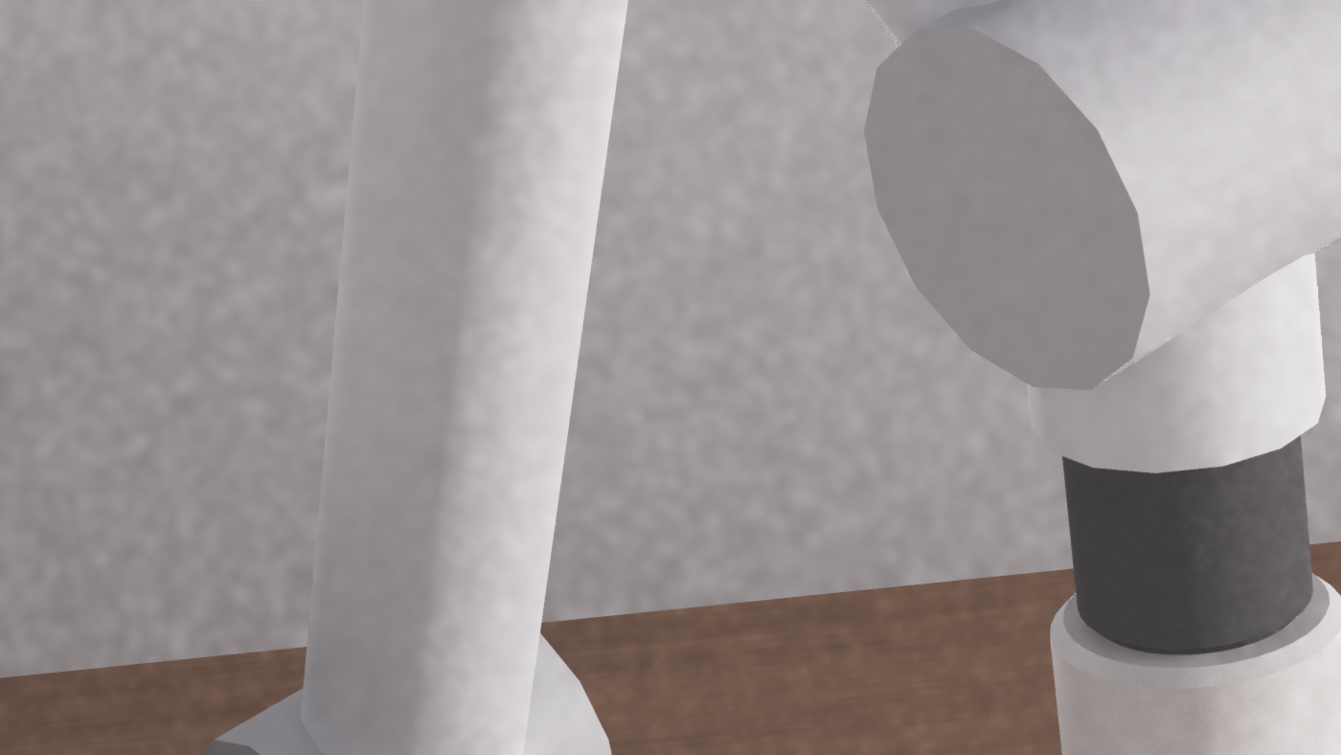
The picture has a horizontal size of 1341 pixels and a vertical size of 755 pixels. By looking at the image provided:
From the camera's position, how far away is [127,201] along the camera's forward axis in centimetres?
168.3

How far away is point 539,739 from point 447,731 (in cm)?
5.5

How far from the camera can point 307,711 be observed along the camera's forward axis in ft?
4.665

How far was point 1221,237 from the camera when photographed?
1055 mm

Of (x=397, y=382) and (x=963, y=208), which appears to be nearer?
(x=963, y=208)

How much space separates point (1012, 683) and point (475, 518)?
0.493 m

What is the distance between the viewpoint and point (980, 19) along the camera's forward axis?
3.468ft

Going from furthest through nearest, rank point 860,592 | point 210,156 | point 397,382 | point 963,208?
point 860,592 > point 210,156 > point 397,382 > point 963,208

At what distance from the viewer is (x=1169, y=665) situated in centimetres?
111.6

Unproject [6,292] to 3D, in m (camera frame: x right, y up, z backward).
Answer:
(-0.231, 0.029, -1.699)

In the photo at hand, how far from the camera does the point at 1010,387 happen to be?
1782mm

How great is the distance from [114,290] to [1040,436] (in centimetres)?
65.1

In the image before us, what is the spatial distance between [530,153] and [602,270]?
0.492 m

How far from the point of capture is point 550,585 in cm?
181.0

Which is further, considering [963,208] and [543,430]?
[543,430]

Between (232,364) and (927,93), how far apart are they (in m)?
0.692

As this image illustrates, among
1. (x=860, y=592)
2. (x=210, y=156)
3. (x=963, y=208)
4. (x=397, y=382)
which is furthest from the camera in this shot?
(x=860, y=592)

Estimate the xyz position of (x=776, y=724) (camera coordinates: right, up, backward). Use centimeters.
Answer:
(3.8, -12.6, -177.1)

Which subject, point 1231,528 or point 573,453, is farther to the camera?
point 573,453

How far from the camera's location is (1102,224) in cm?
104.7

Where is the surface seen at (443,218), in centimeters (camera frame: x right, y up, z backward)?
(-5.8, 4.1, -125.1)

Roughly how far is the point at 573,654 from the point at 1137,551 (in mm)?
711

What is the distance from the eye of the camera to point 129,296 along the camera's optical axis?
1707 millimetres
